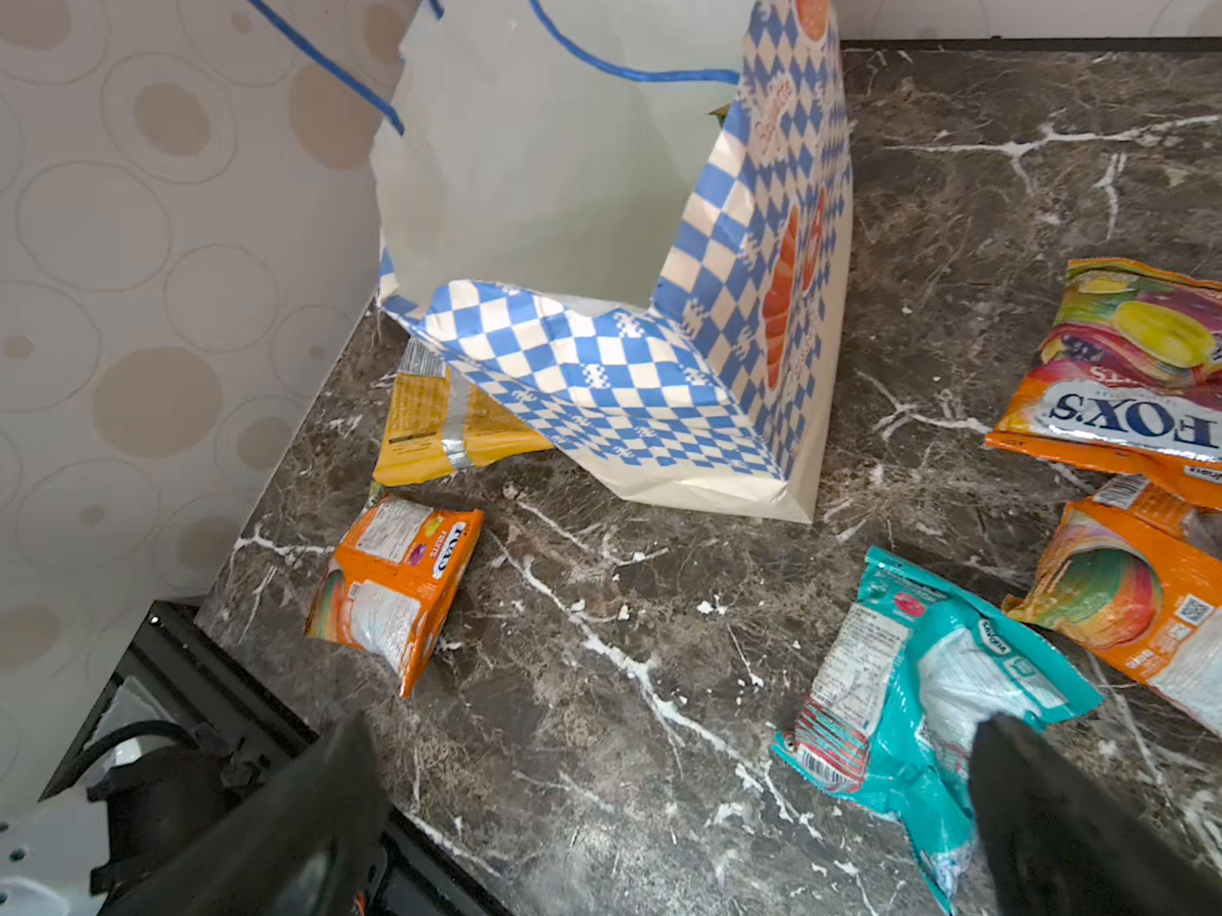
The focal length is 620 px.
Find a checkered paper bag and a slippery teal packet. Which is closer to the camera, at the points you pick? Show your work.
Checkered paper bag: at (547, 181), depth ≈ 37.8 cm
Slippery teal packet: at (926, 665), depth ≈ 34.1 cm
Compare the depths: 34.1 < 37.8
Closer to the camera: slippery teal packet
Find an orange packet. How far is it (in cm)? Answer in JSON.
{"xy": [383, 600], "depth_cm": 48.4}
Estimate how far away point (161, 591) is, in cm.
64.6
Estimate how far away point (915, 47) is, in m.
0.552
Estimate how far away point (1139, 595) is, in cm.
30.0
